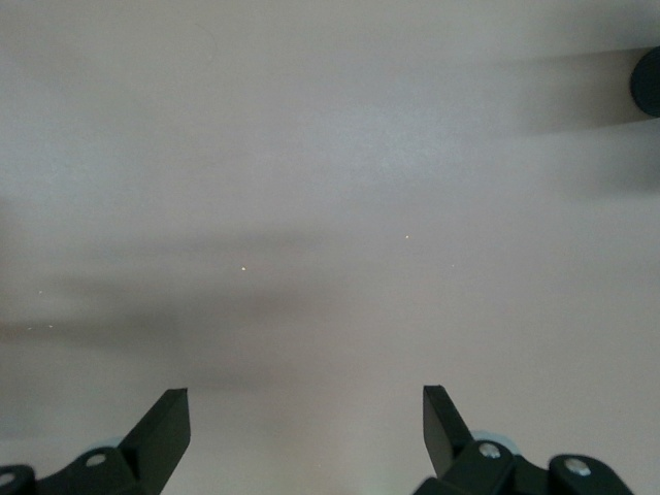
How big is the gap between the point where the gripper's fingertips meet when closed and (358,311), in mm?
444

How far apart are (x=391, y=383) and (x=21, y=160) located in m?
0.637

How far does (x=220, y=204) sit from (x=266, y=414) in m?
0.336

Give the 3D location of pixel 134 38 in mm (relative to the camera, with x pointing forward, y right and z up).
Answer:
(540, -270, 288)

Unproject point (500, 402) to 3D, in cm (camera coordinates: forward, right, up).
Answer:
(62.8, 26.6, -24.4)

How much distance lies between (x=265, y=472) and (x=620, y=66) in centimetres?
80.6

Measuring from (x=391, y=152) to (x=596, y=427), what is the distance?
548mm

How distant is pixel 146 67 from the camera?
0.546 meters

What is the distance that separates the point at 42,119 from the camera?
55.7 cm

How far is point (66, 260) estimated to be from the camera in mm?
591

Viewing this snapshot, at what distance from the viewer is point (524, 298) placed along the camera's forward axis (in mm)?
599

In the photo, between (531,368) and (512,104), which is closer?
(512,104)

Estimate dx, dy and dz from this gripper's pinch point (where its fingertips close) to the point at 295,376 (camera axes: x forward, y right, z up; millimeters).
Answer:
(458, -47, -140)

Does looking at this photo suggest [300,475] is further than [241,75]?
Yes

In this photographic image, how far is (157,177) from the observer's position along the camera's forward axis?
57.1 cm

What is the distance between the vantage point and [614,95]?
1.806 feet

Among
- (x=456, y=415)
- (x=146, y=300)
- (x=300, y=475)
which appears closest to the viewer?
(x=456, y=415)

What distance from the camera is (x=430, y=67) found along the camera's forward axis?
545 millimetres

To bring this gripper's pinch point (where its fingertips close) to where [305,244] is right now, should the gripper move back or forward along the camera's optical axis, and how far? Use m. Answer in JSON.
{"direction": "forward", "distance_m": 0.424}

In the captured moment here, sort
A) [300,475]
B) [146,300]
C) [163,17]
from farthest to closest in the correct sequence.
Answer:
[300,475], [146,300], [163,17]

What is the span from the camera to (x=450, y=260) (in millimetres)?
591

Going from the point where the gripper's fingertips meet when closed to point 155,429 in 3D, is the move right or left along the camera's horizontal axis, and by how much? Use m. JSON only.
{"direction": "left", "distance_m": 0.044}

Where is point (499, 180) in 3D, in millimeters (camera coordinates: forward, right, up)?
(571, 240, 98)

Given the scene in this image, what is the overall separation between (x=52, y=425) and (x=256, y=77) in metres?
0.632

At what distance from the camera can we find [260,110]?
1.823ft

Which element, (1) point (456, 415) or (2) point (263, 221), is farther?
(2) point (263, 221)

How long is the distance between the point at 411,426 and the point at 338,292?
0.824 feet
